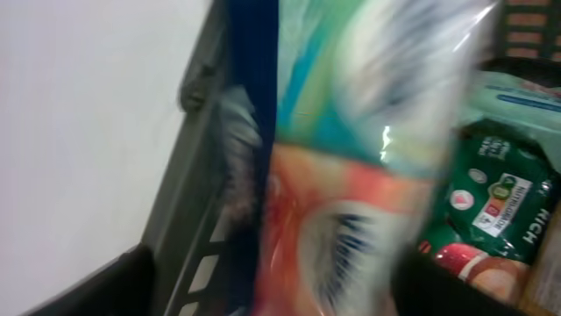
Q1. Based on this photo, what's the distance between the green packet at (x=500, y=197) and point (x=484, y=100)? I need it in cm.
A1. 8.0

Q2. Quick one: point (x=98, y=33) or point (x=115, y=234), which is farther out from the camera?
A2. point (x=115, y=234)

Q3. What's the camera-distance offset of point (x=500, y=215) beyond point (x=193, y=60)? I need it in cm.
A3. 5.9

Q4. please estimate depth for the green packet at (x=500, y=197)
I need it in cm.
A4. 19.8

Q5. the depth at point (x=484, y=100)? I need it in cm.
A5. 22.6

